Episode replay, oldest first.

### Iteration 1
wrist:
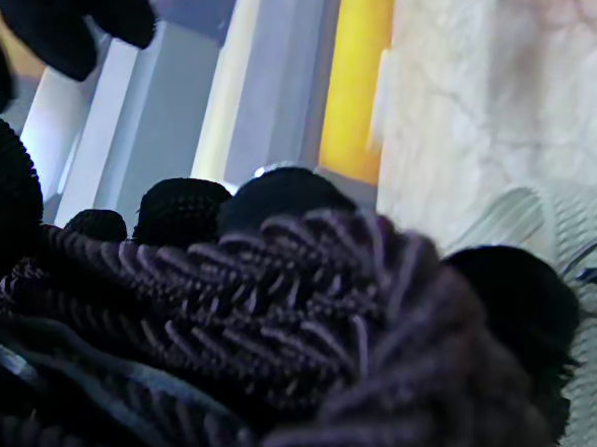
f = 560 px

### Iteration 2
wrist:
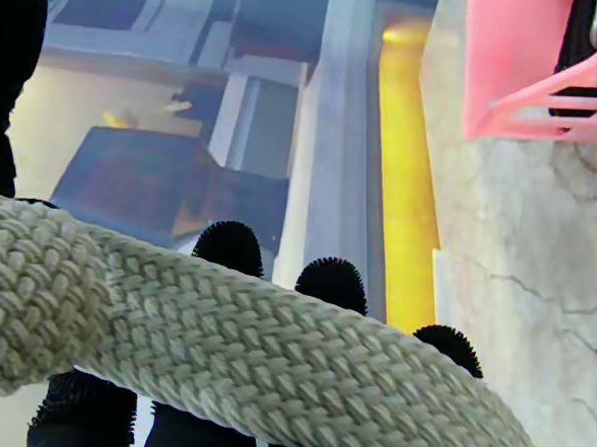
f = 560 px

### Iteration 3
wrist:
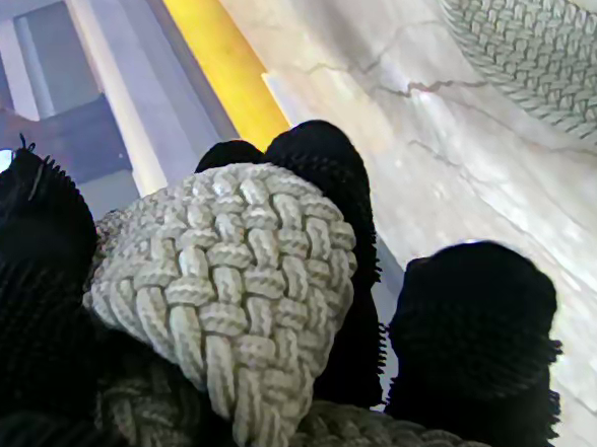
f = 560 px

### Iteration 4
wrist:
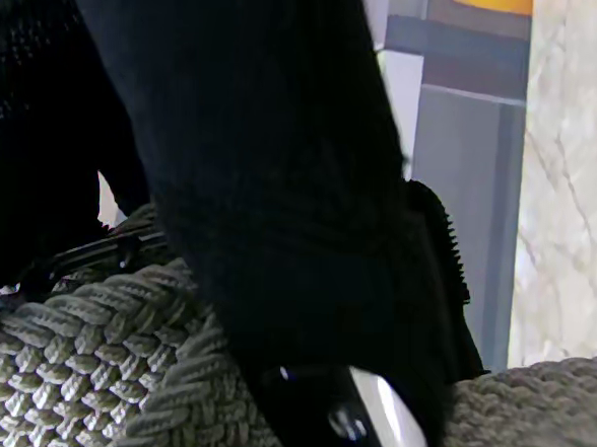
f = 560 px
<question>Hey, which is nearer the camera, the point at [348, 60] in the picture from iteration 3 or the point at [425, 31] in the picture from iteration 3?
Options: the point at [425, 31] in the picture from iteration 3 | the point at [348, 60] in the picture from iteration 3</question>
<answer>the point at [425, 31] in the picture from iteration 3</answer>
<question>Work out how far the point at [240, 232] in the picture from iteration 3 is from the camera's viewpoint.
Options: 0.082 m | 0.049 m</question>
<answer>0.082 m</answer>
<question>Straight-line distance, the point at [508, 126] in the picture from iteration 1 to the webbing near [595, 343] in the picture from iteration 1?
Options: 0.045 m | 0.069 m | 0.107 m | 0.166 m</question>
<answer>0.166 m</answer>
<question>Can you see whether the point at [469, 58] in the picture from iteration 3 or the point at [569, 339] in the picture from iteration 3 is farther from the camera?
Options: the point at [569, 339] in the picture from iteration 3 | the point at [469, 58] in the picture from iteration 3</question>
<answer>the point at [569, 339] in the picture from iteration 3</answer>
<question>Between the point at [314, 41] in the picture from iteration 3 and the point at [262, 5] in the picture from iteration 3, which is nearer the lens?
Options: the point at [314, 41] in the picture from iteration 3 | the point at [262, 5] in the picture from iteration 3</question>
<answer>the point at [314, 41] in the picture from iteration 3</answer>
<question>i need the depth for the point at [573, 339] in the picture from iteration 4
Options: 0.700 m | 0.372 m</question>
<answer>0.372 m</answer>
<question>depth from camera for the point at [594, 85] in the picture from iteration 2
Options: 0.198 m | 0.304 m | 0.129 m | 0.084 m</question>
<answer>0.304 m</answer>
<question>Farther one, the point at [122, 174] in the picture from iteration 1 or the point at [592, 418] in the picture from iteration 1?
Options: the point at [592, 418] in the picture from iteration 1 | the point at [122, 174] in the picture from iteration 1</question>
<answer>the point at [122, 174] in the picture from iteration 1</answer>
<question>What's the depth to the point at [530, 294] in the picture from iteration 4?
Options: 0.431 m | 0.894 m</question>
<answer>0.431 m</answer>
